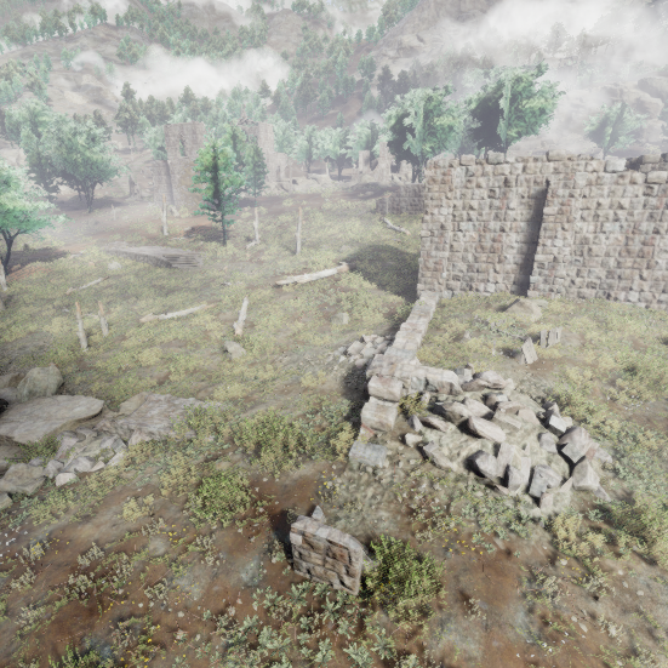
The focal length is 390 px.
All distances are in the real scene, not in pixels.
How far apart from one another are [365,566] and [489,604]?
2247 mm

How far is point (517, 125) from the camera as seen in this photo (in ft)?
140

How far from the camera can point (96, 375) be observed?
627 inches

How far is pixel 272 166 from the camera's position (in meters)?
76.6

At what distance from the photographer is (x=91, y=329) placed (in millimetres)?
20876

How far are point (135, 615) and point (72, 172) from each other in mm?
70003

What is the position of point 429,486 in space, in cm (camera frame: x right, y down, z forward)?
(218, 350, 885)

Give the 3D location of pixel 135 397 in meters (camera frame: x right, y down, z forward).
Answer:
(-7.22, 2.29, 13.72)

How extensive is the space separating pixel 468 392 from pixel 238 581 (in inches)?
293

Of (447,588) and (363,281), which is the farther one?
(363,281)

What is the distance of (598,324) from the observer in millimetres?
15792

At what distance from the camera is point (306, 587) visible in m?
7.13

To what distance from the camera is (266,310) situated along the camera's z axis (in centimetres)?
2074

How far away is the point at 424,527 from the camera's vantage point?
26.5 ft

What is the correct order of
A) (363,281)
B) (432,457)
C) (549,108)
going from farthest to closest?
(549,108), (363,281), (432,457)

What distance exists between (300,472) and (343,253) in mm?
20407

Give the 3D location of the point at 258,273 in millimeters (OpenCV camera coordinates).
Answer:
(-5487, -4368, 28054)

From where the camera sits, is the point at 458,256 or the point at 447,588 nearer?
the point at 447,588

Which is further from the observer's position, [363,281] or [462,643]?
[363,281]

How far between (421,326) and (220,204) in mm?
28701

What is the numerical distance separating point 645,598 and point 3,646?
11.3 meters

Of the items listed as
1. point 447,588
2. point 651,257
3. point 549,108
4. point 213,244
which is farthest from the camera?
point 549,108

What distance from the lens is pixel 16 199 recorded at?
109 feet
